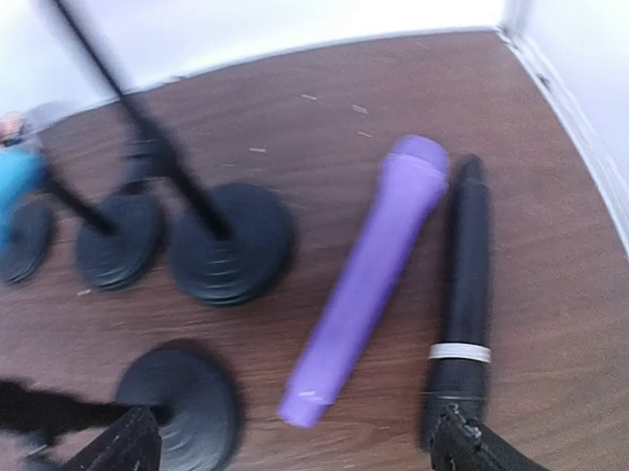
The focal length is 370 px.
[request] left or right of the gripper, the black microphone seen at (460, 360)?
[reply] right
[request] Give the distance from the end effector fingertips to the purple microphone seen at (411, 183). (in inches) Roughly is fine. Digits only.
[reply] 8
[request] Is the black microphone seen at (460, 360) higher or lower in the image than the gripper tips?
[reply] higher
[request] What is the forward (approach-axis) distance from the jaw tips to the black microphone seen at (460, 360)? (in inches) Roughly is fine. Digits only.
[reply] 4
